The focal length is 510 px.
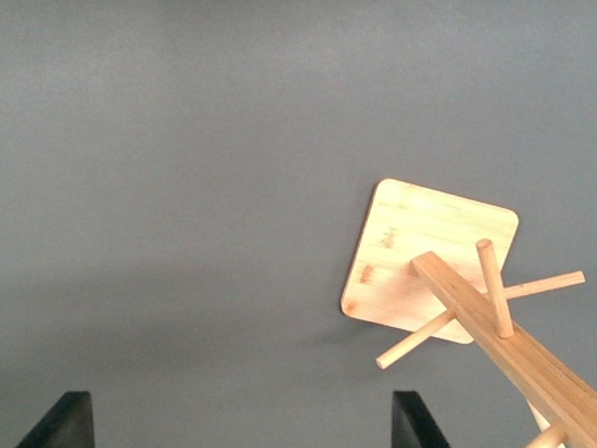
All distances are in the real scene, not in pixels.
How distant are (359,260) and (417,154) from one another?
0.130m

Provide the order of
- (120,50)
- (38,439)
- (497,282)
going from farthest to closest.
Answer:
(120,50) → (497,282) → (38,439)

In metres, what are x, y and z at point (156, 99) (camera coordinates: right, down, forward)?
(-0.150, -0.131, 0.529)

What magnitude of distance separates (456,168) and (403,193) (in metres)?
0.064

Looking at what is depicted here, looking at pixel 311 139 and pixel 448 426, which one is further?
pixel 448 426

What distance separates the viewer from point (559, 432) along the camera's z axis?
278mm

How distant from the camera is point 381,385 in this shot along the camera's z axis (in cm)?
61.3

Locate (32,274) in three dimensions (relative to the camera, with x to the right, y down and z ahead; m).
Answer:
(-0.302, 0.058, 0.558)

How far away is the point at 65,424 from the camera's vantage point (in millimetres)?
128

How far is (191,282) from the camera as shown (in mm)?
572

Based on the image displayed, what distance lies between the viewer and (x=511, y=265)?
591mm

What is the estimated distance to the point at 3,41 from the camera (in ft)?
1.665

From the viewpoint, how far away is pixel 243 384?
1.973 feet

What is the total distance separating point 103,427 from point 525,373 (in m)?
0.497

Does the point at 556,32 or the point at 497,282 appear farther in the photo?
the point at 556,32

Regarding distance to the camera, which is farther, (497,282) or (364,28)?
(364,28)

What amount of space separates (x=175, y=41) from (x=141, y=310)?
0.977 ft

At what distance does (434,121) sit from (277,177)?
0.580ft

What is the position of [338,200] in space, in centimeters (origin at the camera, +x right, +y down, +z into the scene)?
(4.2, -2.5, 56.3)

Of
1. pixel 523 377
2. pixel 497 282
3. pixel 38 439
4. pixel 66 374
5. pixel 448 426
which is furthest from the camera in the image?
pixel 448 426

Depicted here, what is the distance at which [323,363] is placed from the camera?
60.2 centimetres

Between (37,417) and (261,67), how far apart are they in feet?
1.603

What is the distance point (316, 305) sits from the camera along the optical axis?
587 millimetres
